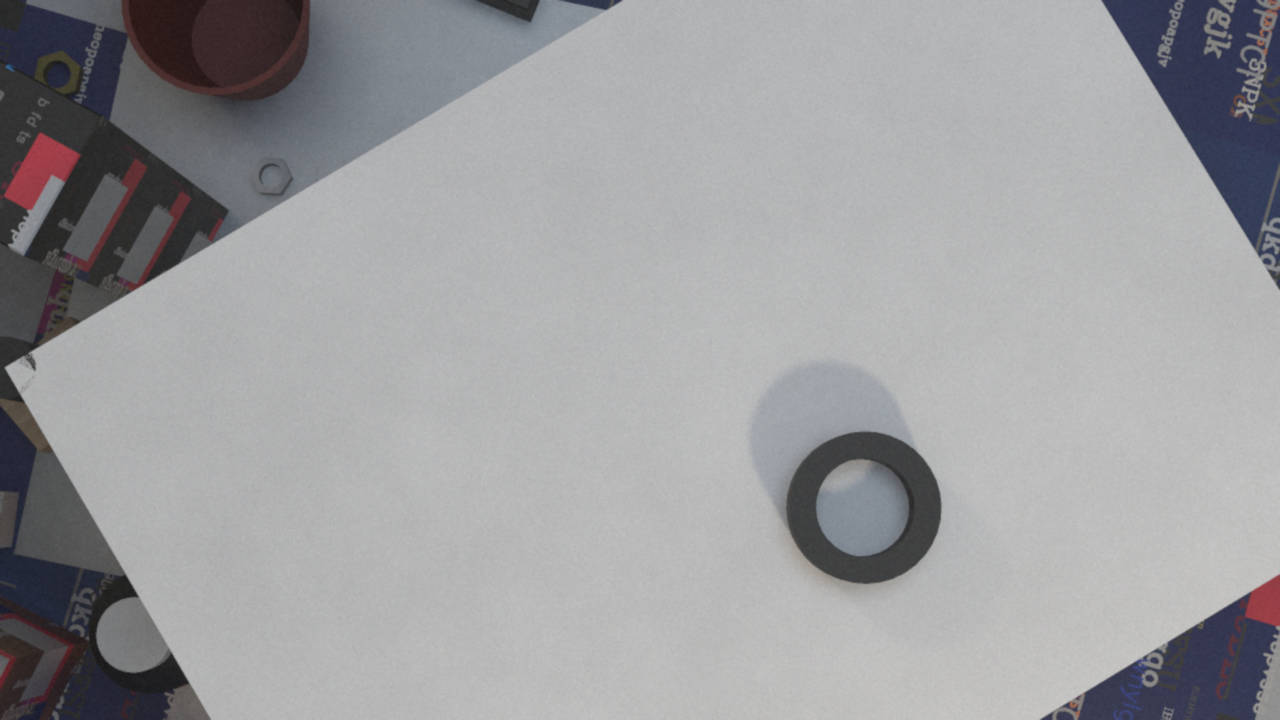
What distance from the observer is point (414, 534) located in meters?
0.900

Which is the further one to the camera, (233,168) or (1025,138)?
(233,168)

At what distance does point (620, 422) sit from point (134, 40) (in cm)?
35.2

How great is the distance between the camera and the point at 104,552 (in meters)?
1.223

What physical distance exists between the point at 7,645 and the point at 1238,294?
511 millimetres

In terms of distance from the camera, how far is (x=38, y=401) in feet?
2.963

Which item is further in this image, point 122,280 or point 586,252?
point 122,280

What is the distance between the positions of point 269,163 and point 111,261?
0.561ft

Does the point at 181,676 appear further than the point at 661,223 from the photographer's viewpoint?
Yes

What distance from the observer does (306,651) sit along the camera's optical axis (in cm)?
89.8

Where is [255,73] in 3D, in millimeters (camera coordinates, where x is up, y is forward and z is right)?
(130, 1231, -174)

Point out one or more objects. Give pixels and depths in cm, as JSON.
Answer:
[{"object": "nut", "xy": [56, 60], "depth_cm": 122.6}]

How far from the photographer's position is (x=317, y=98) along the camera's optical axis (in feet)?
4.051

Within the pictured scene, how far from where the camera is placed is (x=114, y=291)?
109.8cm

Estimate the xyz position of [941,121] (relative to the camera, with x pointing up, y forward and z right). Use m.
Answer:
(0.080, 0.908, 0.101)

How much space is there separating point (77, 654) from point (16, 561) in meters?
0.053

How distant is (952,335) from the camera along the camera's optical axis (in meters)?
0.904

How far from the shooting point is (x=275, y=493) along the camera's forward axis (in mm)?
901
